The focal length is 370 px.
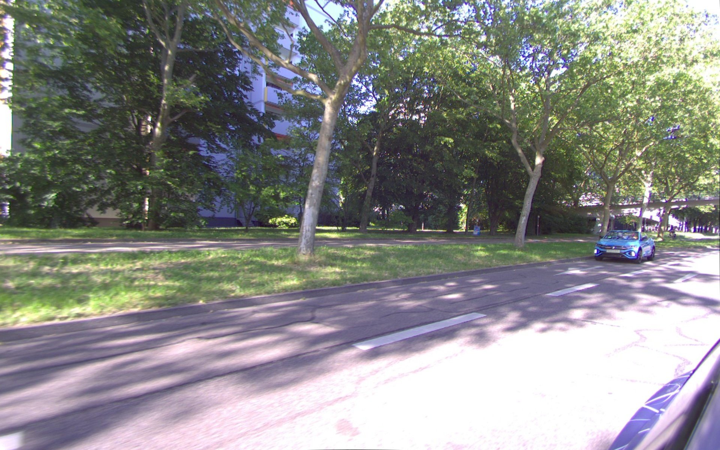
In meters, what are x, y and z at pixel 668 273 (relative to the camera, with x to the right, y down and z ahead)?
(10.50, 1.71, 12.49)

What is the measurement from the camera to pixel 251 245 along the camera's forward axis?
13.8m

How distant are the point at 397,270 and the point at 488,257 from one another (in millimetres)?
5674

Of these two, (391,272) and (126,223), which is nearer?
(391,272)

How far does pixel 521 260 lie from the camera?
1430cm

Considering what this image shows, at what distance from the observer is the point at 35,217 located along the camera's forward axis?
48.3 ft

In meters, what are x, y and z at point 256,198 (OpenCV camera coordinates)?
(-5.09, -1.12, 19.16)

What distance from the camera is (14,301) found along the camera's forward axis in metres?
5.53

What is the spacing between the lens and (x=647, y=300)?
25.4 ft

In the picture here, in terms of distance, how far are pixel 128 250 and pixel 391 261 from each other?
7.56 metres

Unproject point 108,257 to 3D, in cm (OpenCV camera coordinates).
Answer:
(-593, 84, 894)

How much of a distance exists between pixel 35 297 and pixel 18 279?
1227 millimetres

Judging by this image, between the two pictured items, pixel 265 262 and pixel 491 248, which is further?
pixel 491 248

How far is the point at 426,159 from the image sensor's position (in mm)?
27373

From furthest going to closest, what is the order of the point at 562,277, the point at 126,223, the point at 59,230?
the point at 126,223
the point at 59,230
the point at 562,277

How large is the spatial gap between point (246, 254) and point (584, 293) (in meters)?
8.58

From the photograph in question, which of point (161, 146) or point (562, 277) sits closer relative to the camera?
point (562, 277)

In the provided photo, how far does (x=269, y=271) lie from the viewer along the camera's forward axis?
9048mm

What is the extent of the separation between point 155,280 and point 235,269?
1.84m

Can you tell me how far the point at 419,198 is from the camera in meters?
27.1

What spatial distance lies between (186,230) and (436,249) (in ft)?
39.3

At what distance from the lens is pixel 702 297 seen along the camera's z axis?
8141 millimetres

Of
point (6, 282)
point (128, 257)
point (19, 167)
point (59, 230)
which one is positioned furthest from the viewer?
point (19, 167)
